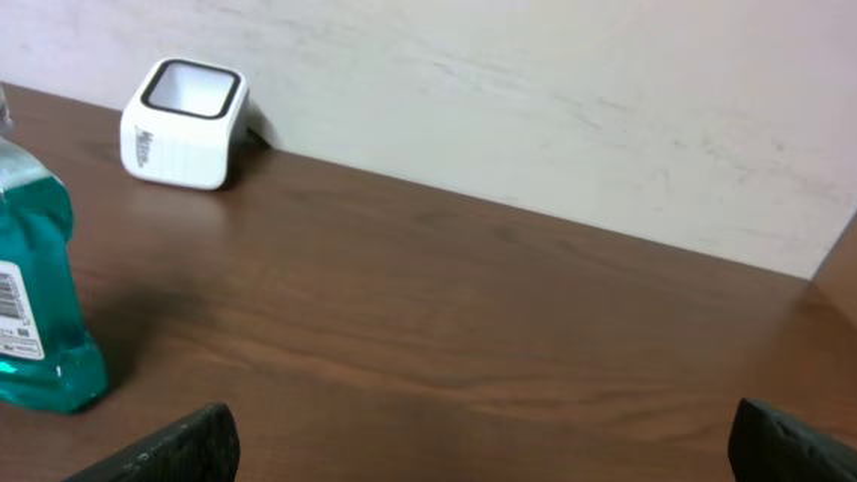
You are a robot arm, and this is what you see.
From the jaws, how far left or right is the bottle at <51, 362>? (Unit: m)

Left: 0.197 metres

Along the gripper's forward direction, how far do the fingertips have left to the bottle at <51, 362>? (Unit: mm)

112 millimetres

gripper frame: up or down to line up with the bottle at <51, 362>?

Down

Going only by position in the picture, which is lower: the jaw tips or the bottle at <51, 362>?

The jaw tips

